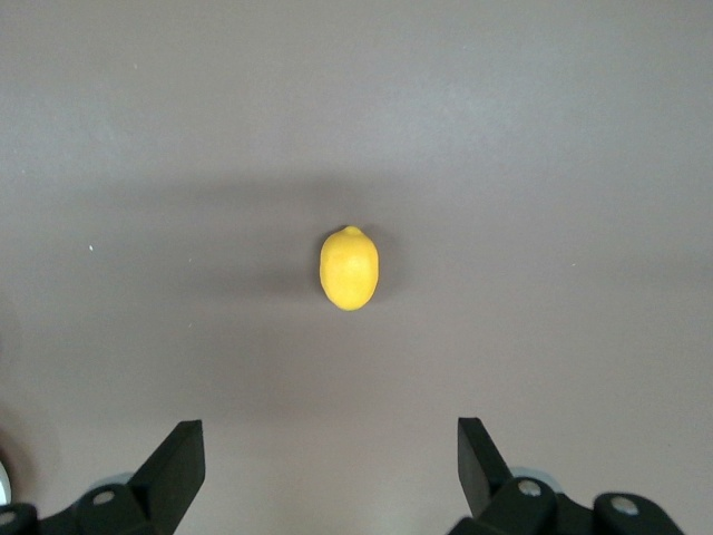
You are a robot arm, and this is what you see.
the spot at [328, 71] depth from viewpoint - 44.5 centimetres
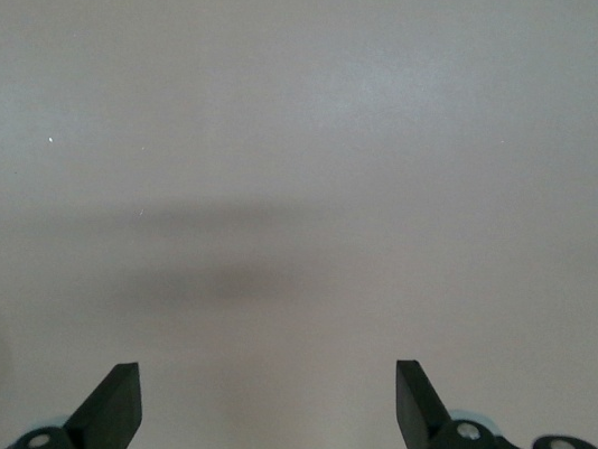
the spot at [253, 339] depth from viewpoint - 58.2 centimetres
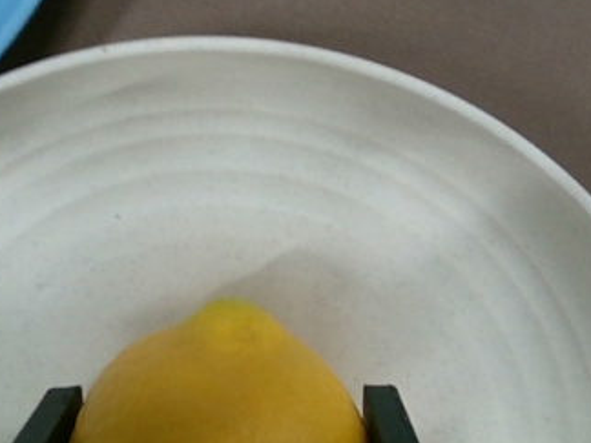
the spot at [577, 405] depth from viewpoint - 16.5 centimetres
